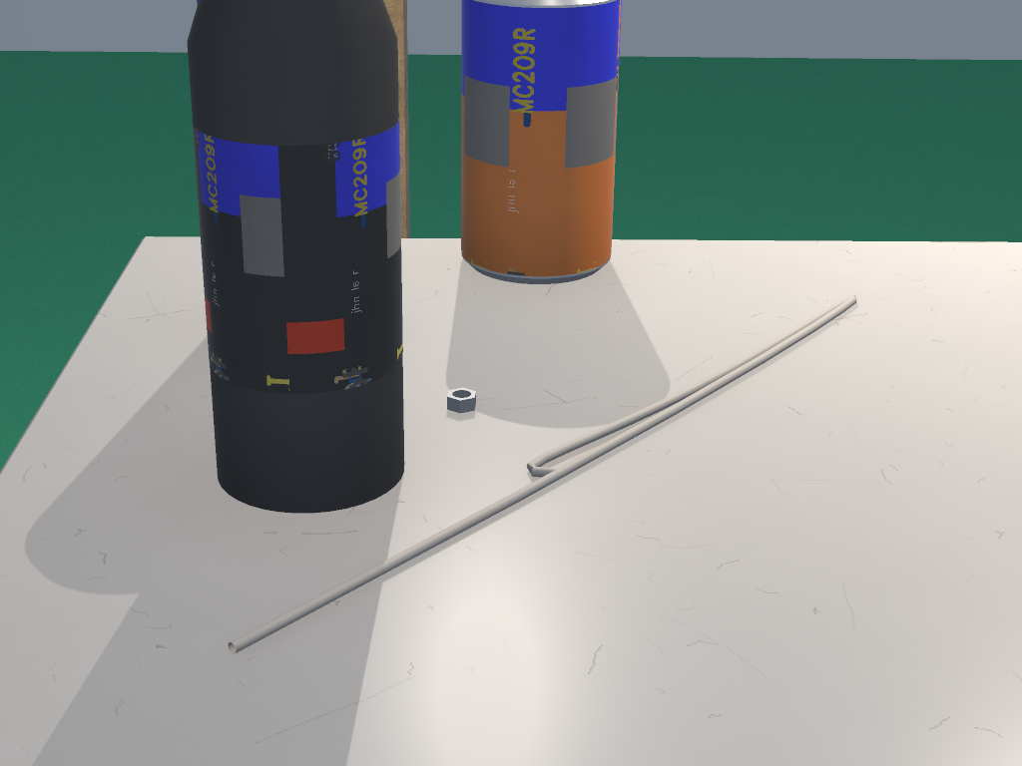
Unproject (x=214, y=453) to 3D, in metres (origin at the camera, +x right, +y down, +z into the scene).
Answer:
(-0.098, 0.023, 0.514)

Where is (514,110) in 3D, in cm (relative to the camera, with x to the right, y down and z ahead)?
(0.1, -11.0, 63.2)

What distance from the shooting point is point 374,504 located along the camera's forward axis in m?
0.483

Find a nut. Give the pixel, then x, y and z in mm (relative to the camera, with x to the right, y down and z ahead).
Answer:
(461, 400), at (-17, 6, 543)

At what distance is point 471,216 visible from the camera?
66.5 cm

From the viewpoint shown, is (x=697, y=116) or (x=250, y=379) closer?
(x=250, y=379)

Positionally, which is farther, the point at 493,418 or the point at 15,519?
the point at 493,418

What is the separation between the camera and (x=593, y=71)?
0.632m

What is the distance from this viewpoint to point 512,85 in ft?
2.062

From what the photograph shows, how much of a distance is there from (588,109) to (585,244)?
58 millimetres

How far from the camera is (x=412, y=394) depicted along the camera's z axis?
0.559 metres

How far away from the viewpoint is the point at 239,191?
1.441ft

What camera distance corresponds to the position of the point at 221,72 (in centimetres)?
42.8

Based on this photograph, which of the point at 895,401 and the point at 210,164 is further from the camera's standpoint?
the point at 895,401

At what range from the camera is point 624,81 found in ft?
14.902

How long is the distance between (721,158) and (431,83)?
3.465 feet

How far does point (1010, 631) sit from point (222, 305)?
0.788ft

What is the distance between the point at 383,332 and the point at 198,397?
115 millimetres
